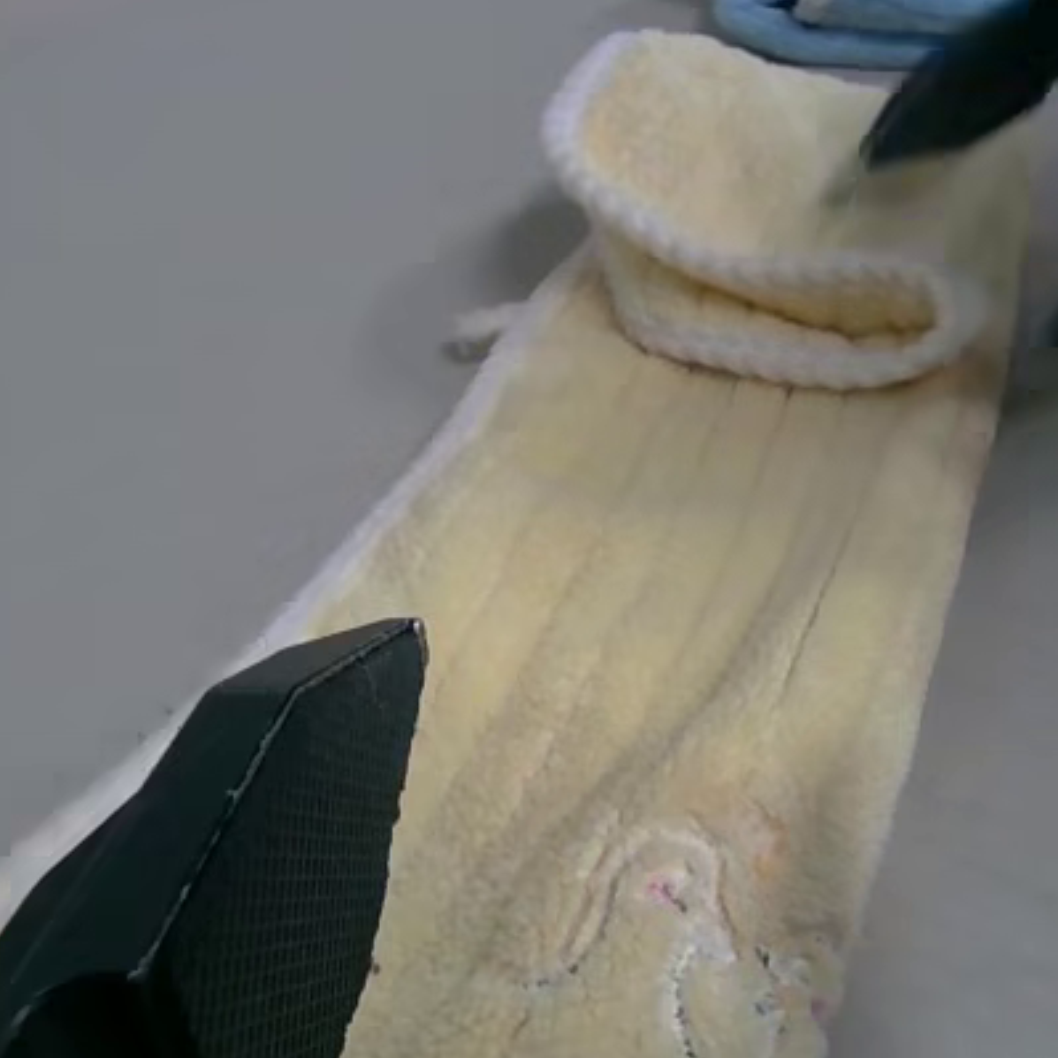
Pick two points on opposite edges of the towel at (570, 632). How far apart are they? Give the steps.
Actual size ~ 10.9 cm
Opposite edges: (328, 564), (915, 729)
Size in the image = sqrt((915 - 328)**2 + (729 - 564)**2) = 610 px
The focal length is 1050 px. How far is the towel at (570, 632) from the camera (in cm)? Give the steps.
Depth = focal length * actual size / size in the image = 1050 * 10.9 / 610 = 18.8 cm
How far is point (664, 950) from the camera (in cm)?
13.9
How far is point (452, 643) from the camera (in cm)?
17.9
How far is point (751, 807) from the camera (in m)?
0.158
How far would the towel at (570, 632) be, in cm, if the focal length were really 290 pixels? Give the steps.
Depth = focal length * actual size / size in the image = 290 * 10.9 / 610 = 5.2 cm
